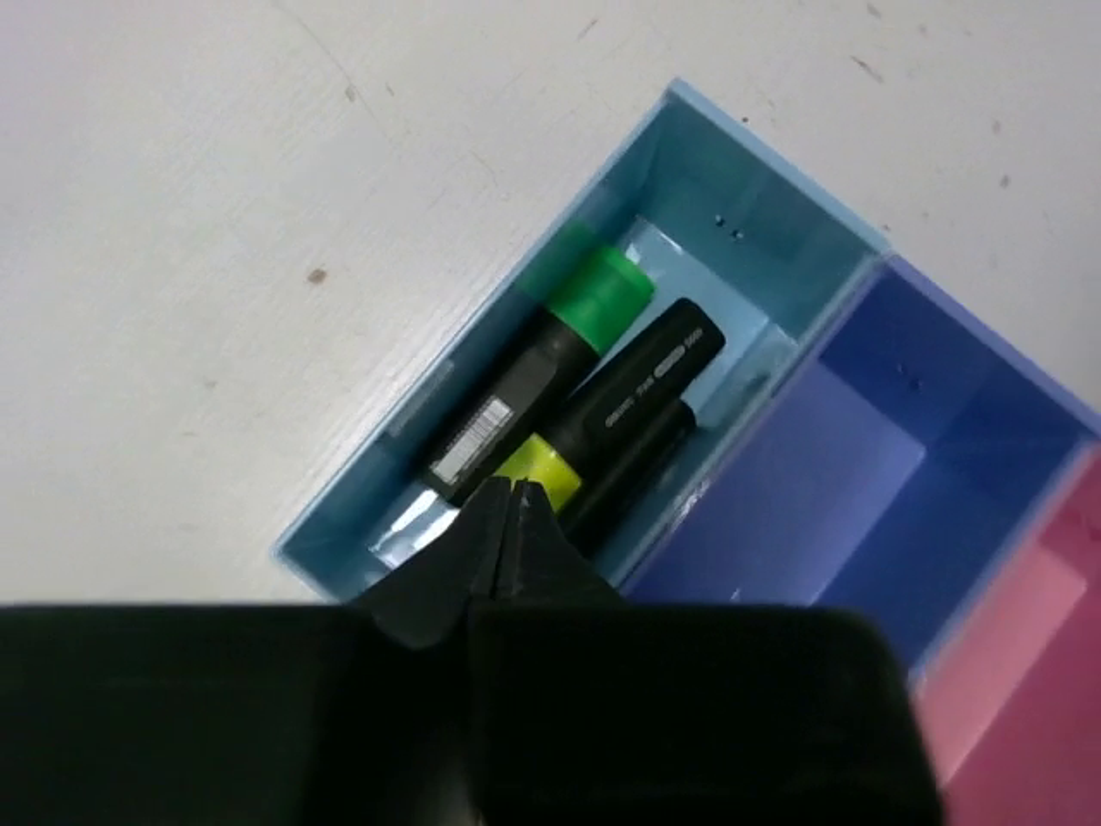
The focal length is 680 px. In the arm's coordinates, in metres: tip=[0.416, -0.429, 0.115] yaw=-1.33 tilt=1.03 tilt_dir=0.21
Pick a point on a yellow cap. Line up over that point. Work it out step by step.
Yellow cap: at (537, 463)
Where the gripper would land: (512, 505)
Offset right in the image ≈ 0.008 m
Offset up in the image ≈ 0.013 m
Image right, in the arm's axes = (cos(yaw), sin(yaw)) = (cos(-1.33), sin(-1.33)) = (0.238, -0.971)
Image up, in the arm's axes = (-sin(yaw), cos(yaw)) = (0.971, 0.238)
Move = offset right · image right + offset up · image up = 0.008 · (0.238, -0.971) + 0.013 · (0.971, 0.238) = (0.015, -0.005) m
Target = tip + move = (0.416, -0.429) + (0.015, -0.005) = (0.431, -0.434) m
Length of the move = √(0.015² + (-0.005)²) = 0.016 m
Already lined up (within 0.02 m)? 0.016 < 0.02, so yes
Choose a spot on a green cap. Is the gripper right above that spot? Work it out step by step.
Green cap: at (597, 302)
Where the gripper would land: (512, 505)
Offset right in the image ≈ 0.028 m
Offset up in the image ≈ 0.069 m
Image right, in the arm's axes = (cos(yaw), sin(yaw)) = (cos(-1.33), sin(-1.33)) = (0.238, -0.971)
Image up, in the arm's axes = (-sin(yaw), cos(yaw)) = (0.971, 0.238)
Move = offset right · image right + offset up · image up = 0.028 · (0.238, -0.971) + 0.069 · (0.971, 0.238) = (0.074, -0.011) m
Target = tip + move = (0.416, -0.429) + (0.074, -0.011) = (0.490, -0.440) m
Length of the move = √(0.074² + (-0.011)²) = 0.075 m
Lined up (within 0.02 m)? 0.075 ≥ 0.02, so no
